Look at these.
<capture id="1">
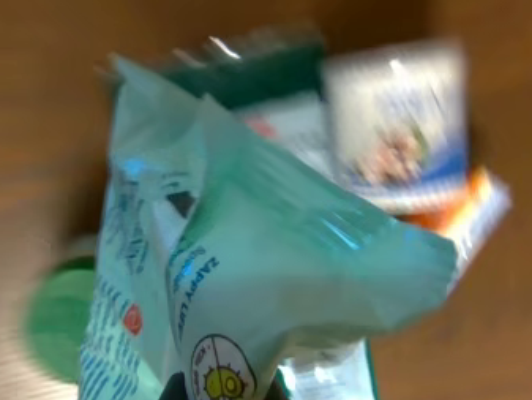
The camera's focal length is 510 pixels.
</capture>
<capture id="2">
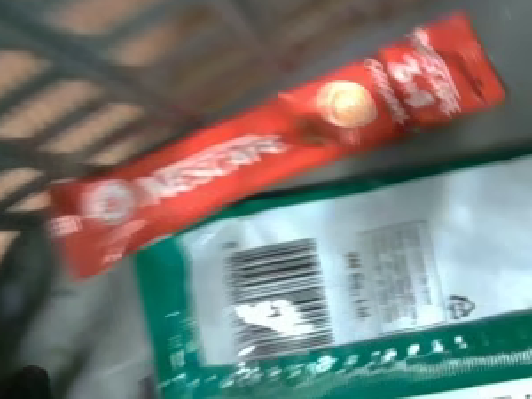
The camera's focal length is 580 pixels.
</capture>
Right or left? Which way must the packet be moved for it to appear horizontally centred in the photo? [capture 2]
Left.
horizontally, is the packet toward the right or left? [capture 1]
Right.
